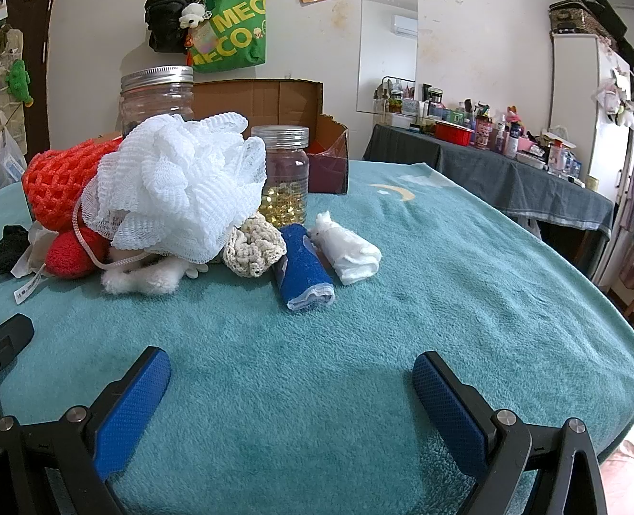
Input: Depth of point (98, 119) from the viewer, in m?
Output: 1.122 m
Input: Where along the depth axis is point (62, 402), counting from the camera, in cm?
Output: 7.2 cm
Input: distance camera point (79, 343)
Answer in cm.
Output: 10.1 cm
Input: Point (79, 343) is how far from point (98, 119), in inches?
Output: 65.2 in
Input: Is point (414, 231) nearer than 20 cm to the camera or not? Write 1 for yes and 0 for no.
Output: 0
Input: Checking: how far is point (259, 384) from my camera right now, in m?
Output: 0.101 m
